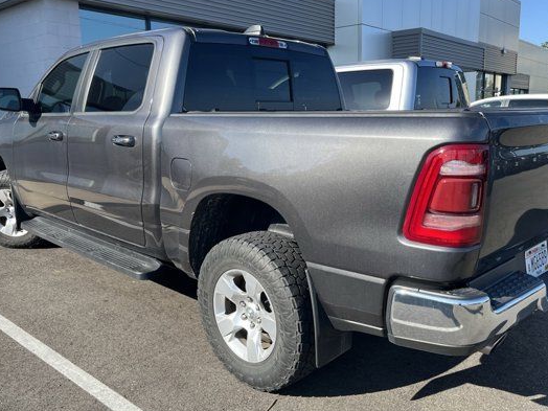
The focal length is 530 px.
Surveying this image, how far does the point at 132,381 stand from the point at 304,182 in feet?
5.10

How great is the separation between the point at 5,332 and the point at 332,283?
97.5 inches

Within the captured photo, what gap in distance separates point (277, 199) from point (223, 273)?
59cm

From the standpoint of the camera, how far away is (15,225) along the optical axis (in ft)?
17.9

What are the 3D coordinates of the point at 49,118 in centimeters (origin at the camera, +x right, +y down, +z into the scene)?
(-183, -71, 434)

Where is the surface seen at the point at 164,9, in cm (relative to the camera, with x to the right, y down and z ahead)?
(-223, -400, 1080)

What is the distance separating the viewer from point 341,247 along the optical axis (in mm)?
2416

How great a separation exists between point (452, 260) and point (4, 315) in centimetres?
331

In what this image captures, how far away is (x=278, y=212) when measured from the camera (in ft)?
9.22

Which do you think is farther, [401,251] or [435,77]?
[435,77]

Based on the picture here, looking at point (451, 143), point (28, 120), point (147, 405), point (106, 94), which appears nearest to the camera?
point (451, 143)

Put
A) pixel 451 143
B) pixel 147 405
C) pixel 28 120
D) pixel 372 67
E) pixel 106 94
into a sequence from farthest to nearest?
pixel 372 67 → pixel 28 120 → pixel 106 94 → pixel 147 405 → pixel 451 143

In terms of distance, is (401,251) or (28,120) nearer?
(401,251)

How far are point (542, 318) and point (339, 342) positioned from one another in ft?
6.69

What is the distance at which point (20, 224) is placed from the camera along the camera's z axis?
5.15 metres

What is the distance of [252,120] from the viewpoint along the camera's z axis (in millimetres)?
2790

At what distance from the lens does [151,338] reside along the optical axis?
11.7 feet

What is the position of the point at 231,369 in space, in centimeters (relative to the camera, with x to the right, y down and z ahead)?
(-24, 93, 299)

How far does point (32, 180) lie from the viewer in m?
4.63

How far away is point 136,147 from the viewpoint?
11.1ft

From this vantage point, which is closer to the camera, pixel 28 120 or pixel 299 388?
pixel 299 388

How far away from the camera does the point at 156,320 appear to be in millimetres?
3839

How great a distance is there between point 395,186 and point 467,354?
786mm
